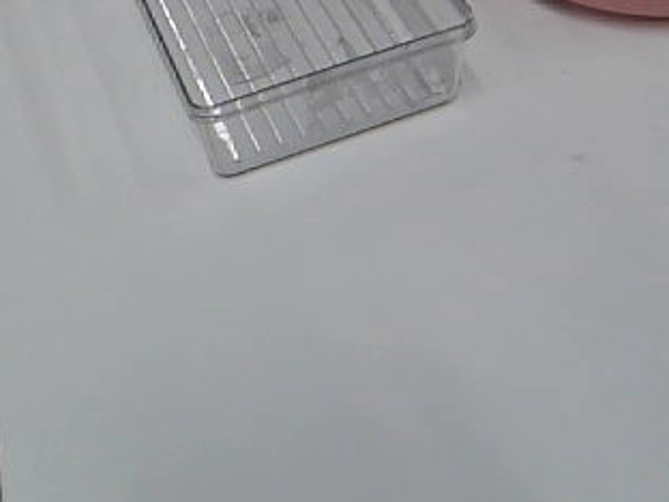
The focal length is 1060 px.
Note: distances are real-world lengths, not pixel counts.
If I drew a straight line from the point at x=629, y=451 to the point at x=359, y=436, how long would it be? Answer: 0.097m.
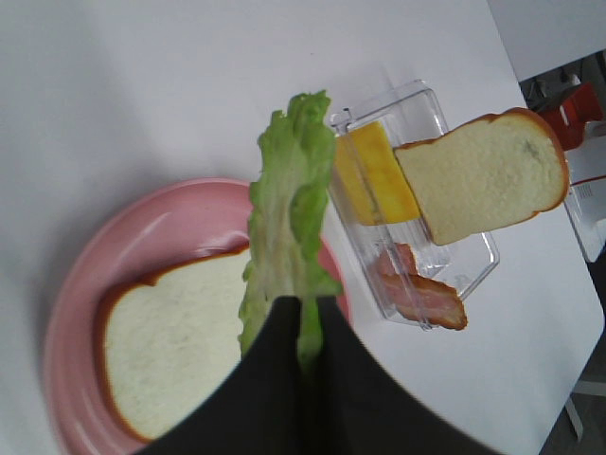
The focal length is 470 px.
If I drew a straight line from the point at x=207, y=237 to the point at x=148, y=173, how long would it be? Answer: 0.059m.
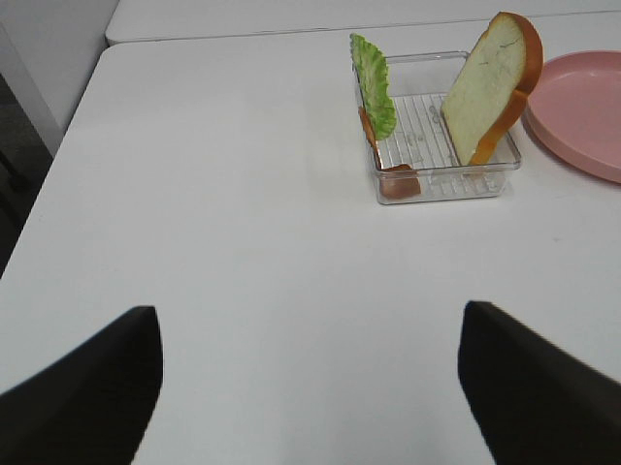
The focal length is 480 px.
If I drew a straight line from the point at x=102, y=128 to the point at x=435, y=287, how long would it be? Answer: 0.416m.
